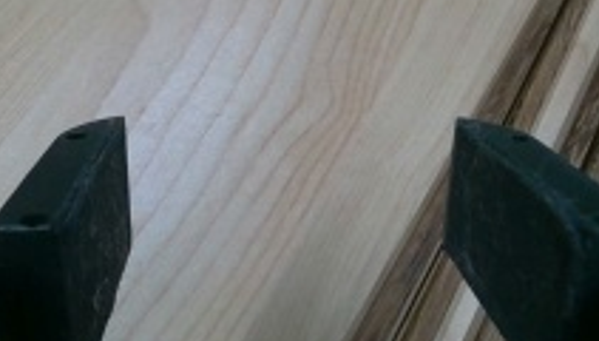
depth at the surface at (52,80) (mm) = 173
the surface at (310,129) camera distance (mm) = 175
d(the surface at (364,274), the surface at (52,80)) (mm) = 104
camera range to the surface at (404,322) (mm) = 154
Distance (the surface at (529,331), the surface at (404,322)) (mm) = 72
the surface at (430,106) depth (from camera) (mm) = 181
